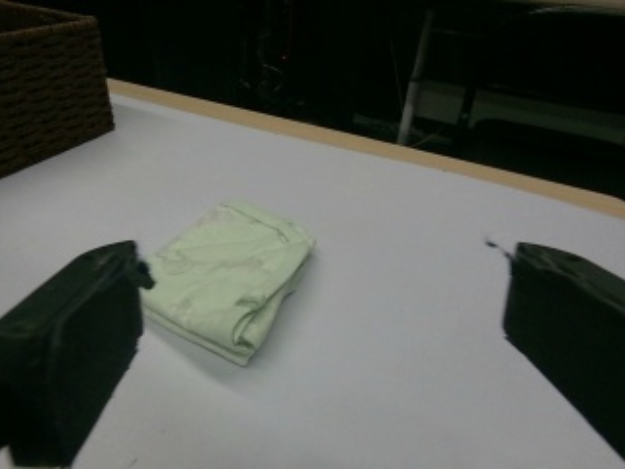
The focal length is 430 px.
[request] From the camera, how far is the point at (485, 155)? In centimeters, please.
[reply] 106.3 centimeters.
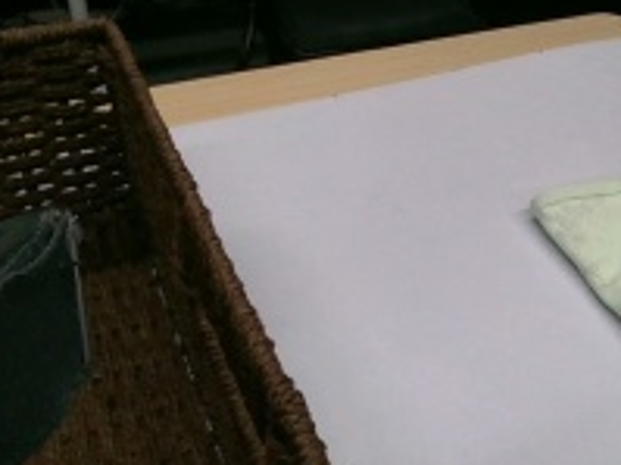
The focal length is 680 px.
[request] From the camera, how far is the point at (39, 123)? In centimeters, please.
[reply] 34.4 centimeters.
